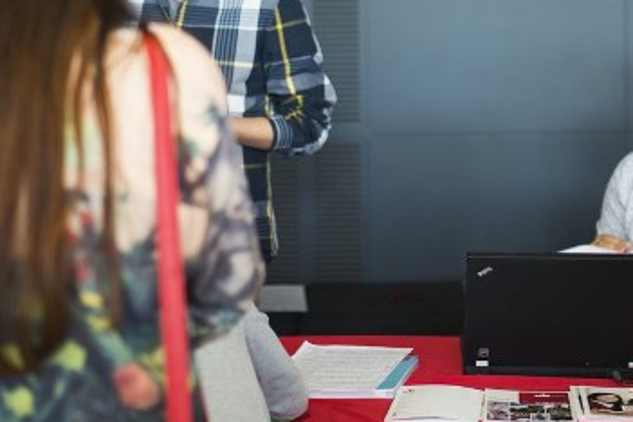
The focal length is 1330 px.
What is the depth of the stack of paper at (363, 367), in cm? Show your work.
Opposite edges: (293, 361), (416, 367)
True size ≈ 21.1 cm
Apparent size = sqrt((416 - 293)^2 + (367 - 361)^2) = 123 px
Depth = focal length * true size / apparent size = 1330 * 21.1 / 123 = 228.2 cm
